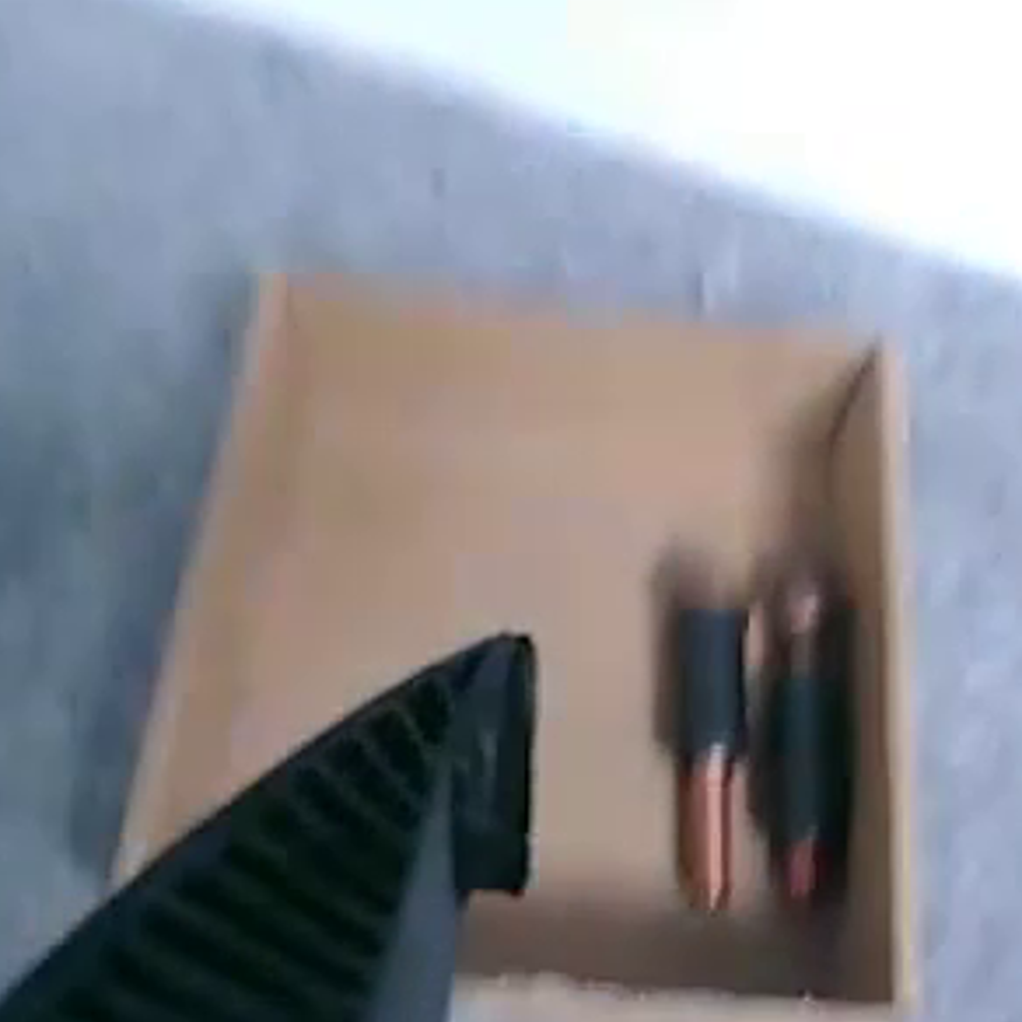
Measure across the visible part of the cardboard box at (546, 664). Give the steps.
Real span: about 14.9 cm
Edge pixels: (175, 621), (908, 706)
Apparent span = sqrt((908 - 175)^2 + (706 - 621)^2) = 738 px
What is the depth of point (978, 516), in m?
0.41
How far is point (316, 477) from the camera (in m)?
0.39
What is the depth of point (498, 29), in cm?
44.3
